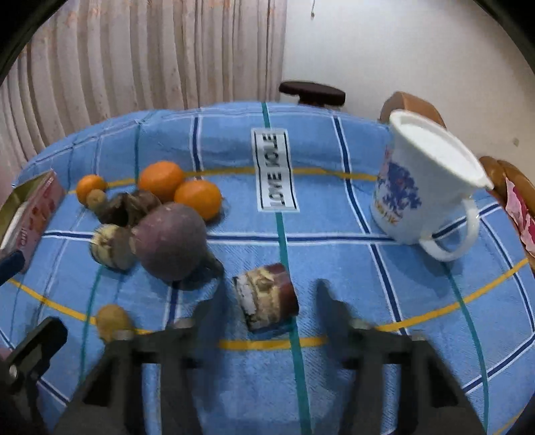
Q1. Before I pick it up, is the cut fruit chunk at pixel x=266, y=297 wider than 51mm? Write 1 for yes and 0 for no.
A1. 0

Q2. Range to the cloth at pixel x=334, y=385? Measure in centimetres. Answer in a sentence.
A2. The depth of the cloth at pixel x=334, y=385 is 9.0cm.

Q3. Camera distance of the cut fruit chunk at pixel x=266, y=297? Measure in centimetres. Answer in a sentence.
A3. Looking through the camera, the cut fruit chunk at pixel x=266, y=297 is about 9.9cm away.

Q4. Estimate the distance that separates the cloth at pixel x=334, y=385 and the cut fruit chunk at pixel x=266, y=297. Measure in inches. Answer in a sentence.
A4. The 3D distance between the cloth at pixel x=334, y=385 and the cut fruit chunk at pixel x=266, y=297 comes to 2.7in.

